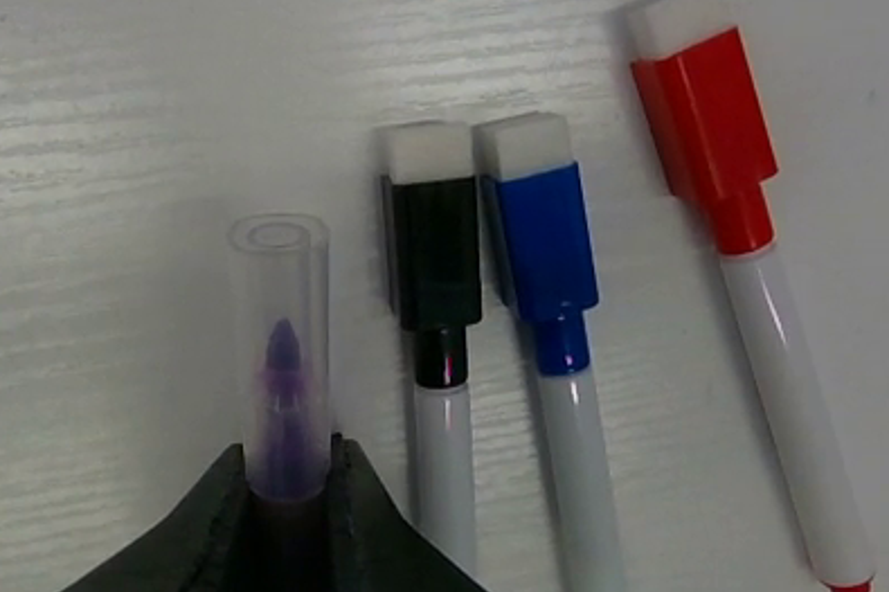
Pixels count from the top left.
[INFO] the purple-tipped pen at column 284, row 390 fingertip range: 2.1cm
